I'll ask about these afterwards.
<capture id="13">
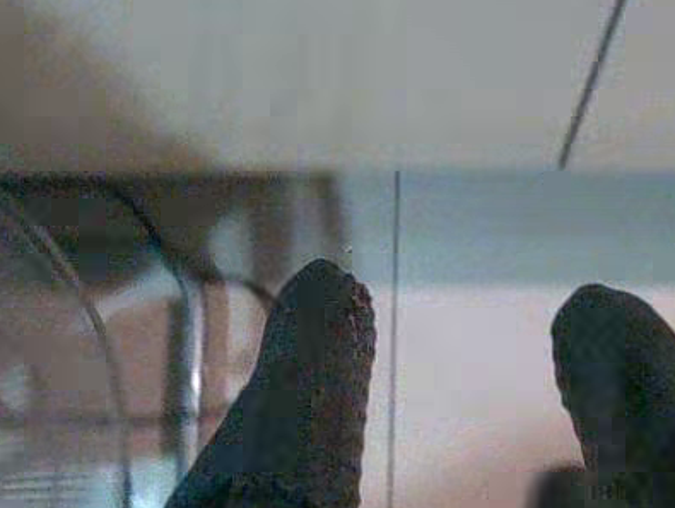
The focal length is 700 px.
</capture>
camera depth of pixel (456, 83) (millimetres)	436
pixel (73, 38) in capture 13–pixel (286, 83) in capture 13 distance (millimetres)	126
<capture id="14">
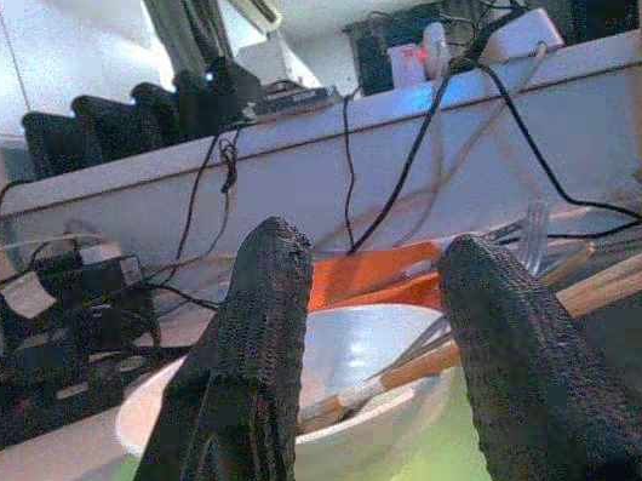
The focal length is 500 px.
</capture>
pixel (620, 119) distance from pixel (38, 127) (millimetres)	780
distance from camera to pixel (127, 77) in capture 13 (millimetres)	467
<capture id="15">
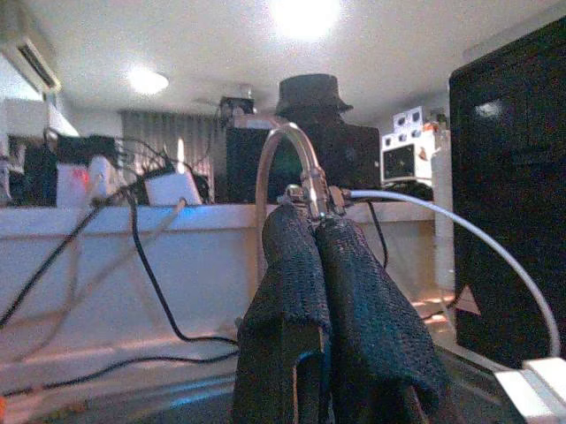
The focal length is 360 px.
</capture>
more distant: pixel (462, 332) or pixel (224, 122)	pixel (224, 122)
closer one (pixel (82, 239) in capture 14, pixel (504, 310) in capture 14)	pixel (504, 310) in capture 14
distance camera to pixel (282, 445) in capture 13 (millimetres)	65
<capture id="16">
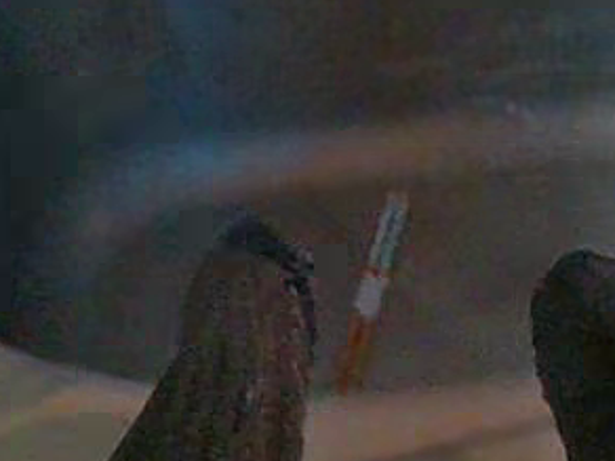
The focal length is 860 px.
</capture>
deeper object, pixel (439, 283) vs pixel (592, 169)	pixel (592, 169)
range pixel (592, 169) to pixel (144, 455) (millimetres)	471
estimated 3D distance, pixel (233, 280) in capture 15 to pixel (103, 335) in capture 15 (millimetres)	190
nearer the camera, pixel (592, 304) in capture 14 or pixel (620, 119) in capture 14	pixel (592, 304) in capture 14
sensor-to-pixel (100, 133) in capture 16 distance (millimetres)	416
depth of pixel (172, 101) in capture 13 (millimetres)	498
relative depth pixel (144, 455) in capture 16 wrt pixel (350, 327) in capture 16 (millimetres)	-335
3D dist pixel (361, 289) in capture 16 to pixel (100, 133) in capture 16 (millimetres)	147
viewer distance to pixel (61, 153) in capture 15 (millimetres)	505
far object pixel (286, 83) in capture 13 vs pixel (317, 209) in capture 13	pixel (317, 209) in capture 13
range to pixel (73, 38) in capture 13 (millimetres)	426
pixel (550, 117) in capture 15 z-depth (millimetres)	427
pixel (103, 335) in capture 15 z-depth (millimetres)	481
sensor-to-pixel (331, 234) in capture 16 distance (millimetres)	450
